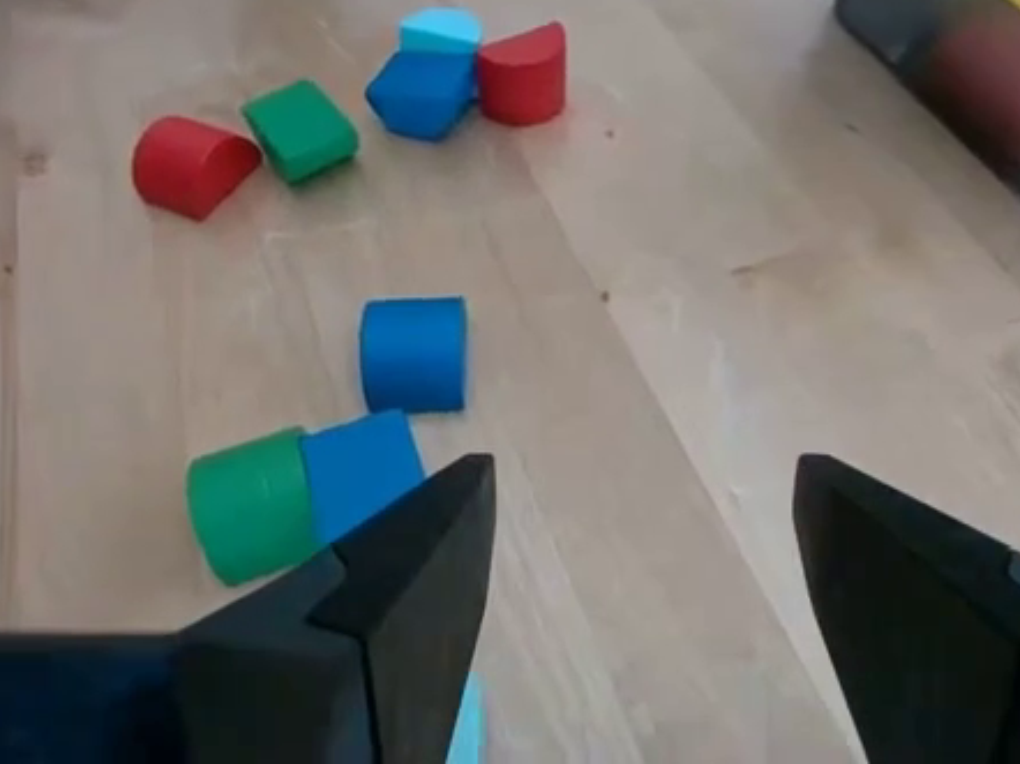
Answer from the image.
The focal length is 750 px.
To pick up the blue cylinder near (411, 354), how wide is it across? ~0.032m
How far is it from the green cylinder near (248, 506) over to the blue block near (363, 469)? ~0.031m
